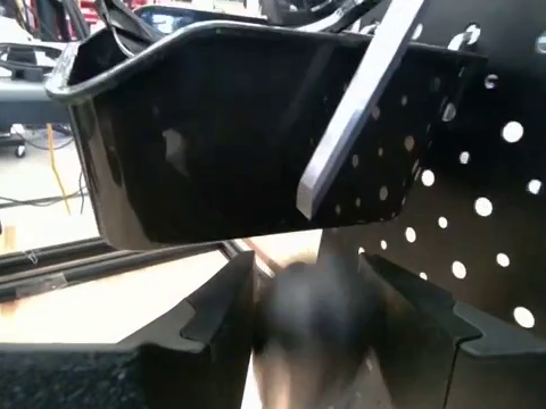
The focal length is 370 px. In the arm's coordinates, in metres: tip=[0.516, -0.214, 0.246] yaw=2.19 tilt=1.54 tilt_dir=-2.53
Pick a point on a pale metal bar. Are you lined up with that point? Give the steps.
Pale metal bar: pixel (362, 102)
Spot straight below the gripper: (311, 270)
Offset right in the picture ≈ 0.005 m
Offset up in the picture ≈ -0.011 m (measured in the arm's xy plane; from this camera angle, the point appears above the landing spot)
Picture right, in the arm's axes = (cos(yaw), sin(yaw)) = (cos(2.19), sin(2.19)) = (-0.580, 0.814)
Picture up, in the arm's axes = (-sin(yaw), cos(yaw)) = (-0.814, -0.580)
Move = offset right × picture right + offset up × picture up = 0.005 × (-0.580, 0.814) + (-0.011) × (-0.814, -0.580) = (0.006, 0.010) m
Target = tip + move = (0.516, -0.214) + (0.006, 0.010) = (0.522, -0.204) m
Distance to move = √(0.006² + 0.010²) = 0.012 m
Lined up (within 0.02 m)? 0.012 < 0.02, so yes
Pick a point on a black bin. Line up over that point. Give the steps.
Black bin: pixel (213, 136)
Spot straight below the gripper: (311, 270)
Offset right in the picture ≈ -0.027 m
Offset up in the picture ≈ -0.012 m (measured in the arm's xy plane; from this camera angle, the point appears above the landing spot)
Picture right, in the arm's axes = (cos(yaw), sin(yaw)) = (cos(2.19), sin(2.19)) = (-0.580, 0.814)
Picture up, in the arm's axes = (-sin(yaw), cos(yaw)) = (-0.814, -0.580)
Move = offset right × picture right + offset up × picture up = -0.027 × (-0.580, 0.814) + (-0.012) × (-0.814, -0.580) = (0.025, -0.015) m
Target = tip + move = (0.516, -0.214) + (0.025, -0.015) = (0.541, -0.229) m
Distance to move = √(0.025² + (-0.015)²) = 0.029 m
Already lined up (within 0.02 m)? 0.029 ≥ 0.02, so no
